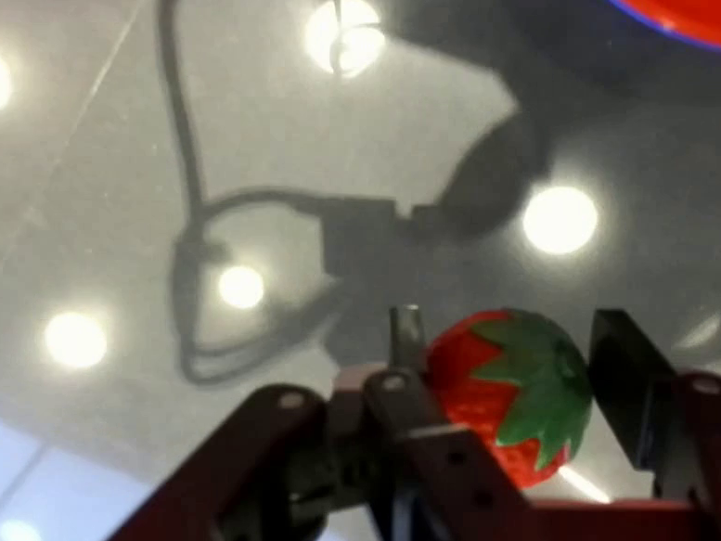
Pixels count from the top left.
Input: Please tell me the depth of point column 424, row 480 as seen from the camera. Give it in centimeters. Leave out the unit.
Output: 9
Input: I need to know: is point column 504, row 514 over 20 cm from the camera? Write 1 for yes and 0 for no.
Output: 0
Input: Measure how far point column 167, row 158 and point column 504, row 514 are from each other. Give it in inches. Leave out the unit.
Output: 8
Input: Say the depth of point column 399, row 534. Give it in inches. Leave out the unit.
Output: 4
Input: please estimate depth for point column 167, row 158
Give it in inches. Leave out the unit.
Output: 10
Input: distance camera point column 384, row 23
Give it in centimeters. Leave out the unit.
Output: 21
